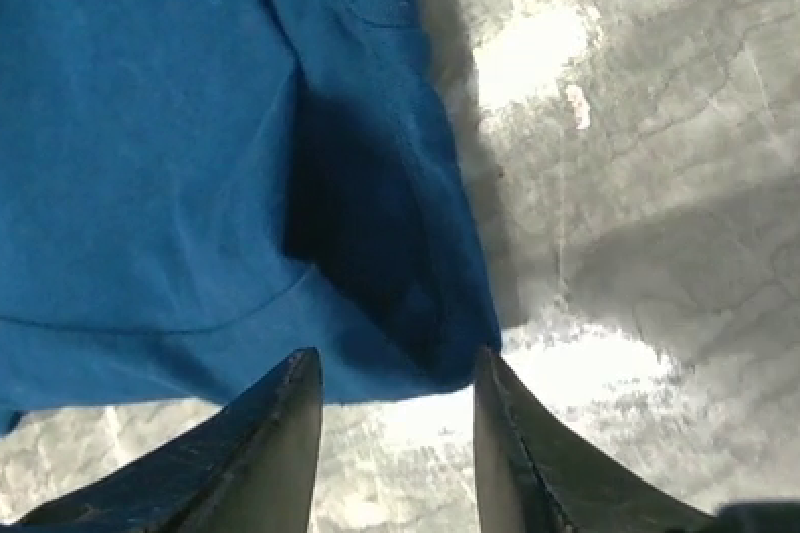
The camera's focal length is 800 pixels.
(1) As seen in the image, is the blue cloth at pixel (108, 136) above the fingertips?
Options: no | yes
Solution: yes
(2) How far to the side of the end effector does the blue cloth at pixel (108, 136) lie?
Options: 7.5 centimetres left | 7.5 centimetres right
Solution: 7.5 centimetres left
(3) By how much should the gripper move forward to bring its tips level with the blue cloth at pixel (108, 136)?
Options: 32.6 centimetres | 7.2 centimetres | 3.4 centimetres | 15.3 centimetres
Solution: 7.2 centimetres
